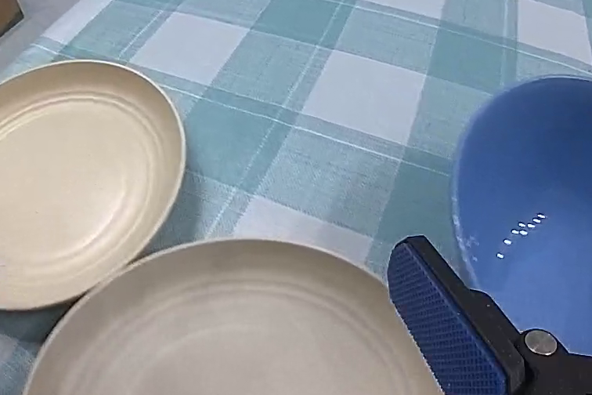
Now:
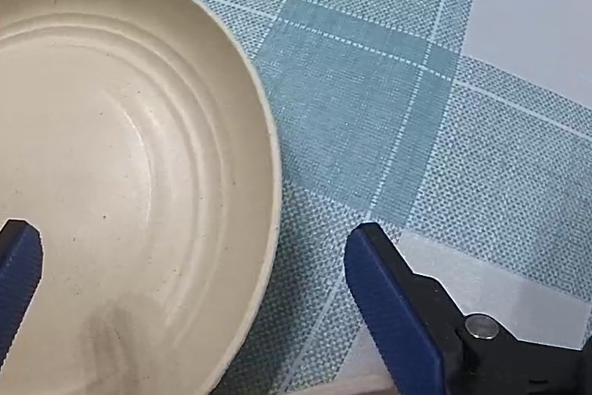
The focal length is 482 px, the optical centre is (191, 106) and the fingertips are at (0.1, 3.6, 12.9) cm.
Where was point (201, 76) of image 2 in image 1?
[154, 121]
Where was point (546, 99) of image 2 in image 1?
[353, 134]
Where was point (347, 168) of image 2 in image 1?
[226, 166]
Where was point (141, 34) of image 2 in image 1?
[125, 101]
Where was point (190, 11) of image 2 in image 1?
[150, 89]
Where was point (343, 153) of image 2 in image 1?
[225, 159]
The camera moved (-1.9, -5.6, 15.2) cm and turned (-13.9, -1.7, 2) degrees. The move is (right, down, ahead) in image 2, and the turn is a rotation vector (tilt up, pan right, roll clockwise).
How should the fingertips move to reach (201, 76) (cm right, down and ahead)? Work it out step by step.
Same point in image 1: (154, 121)
Lens distortion: small
Without the rotation = (154, 121) rotated by (13.9, 1.7, -2) degrees = (166, 4)
Parallax in y = 4 - 76 = -72 px
Pixels from centre = 4 - 106 = -102 px
Depth = (focal length · move down - pixels from centre · move ahead) / parallax = (482 · (-5.6) - (-102) · 15.2) / (-72) = (-2699.2 - (-1550.4)) / (-72) = -1148.8 / (-72) = 16.0 cm
Right of the camera = (x - centre x) · depth / focal length = (201 - 191) · 16.0 / 482 = 0.3 cm
Down from the camera = (y - centre y) · depth / focal length = (76 - 106) · 16.0 / 482 = -1.0 cm
Offset = (right, down, depth) - fingertips = (0.3, -1.0, 16.0) - (0.1, 3.6, 12.9) = (0.2, -4.6, 3.1) cm
Is that point where the fingertips would close? no
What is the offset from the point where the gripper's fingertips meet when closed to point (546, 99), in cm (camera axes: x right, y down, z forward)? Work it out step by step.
Same point in image 1: (353, 134)
Lens distortion: too large to triangulate
Depth ≈ 14.4 cm
Right of the camera ≈ 13.3 cm
Down from the camera ≈ -0.2 cm
Offset = (right, down, depth) - fingertips = (13.3, -0.2, 14.4) - (0.1, 3.6, 12.9) = (13.2, -3.8, 1.5) cm
Is that point where the fingertips would close? no
